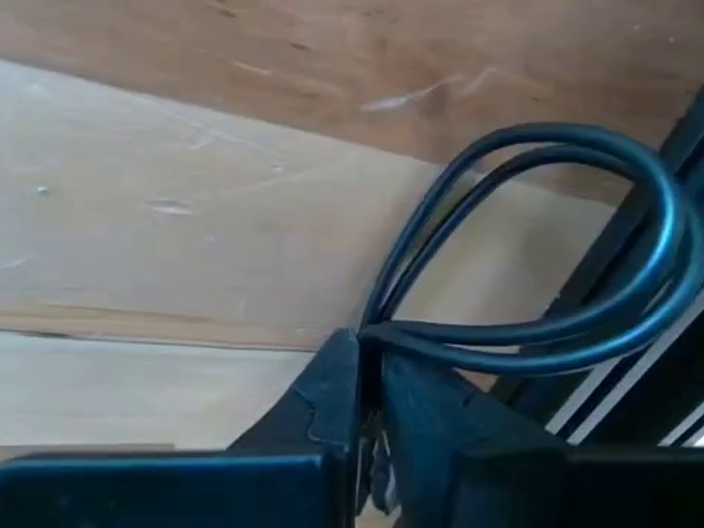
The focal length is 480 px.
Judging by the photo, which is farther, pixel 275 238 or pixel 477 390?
pixel 275 238

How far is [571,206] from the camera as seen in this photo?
118mm

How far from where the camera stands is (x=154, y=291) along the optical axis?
0.337ft

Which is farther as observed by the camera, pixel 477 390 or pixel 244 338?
pixel 244 338

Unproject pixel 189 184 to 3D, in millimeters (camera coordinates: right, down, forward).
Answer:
(-31, -15, 90)

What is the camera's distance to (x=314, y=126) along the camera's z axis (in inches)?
3.54

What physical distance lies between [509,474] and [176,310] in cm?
8.3

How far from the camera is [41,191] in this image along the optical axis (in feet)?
0.273

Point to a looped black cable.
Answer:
(555, 251)

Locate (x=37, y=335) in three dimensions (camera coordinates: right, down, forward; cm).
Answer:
(-7.0, 1.6, 10.2)

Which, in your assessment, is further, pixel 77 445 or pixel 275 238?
pixel 77 445

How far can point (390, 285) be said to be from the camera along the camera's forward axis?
0.360 ft

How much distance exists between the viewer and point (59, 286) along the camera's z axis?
3.77 inches

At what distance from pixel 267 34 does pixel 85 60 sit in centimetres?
2.9

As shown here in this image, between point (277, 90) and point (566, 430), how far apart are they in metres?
0.137

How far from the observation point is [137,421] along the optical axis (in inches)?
5.02

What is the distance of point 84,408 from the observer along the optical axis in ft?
0.391

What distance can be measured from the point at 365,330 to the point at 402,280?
0.015 m
